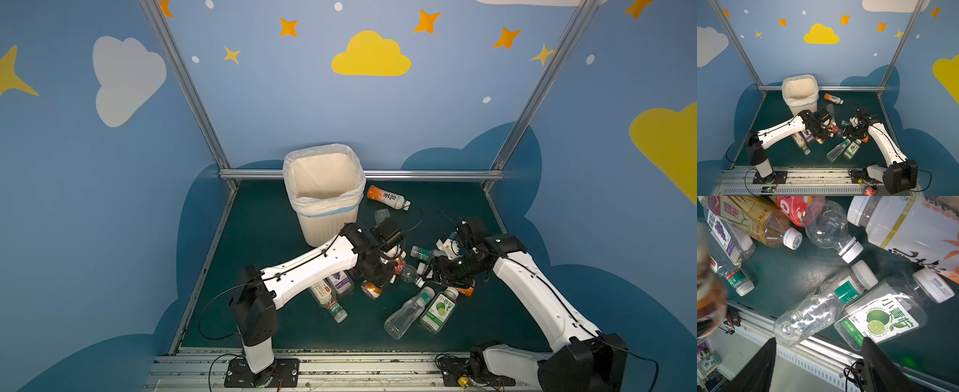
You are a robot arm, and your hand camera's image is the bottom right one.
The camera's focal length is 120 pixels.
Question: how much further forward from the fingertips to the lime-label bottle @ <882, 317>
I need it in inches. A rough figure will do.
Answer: 3 in from the fingertips.

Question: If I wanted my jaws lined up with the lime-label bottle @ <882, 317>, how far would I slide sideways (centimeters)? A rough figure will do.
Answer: Estimate: 9 cm to the right.

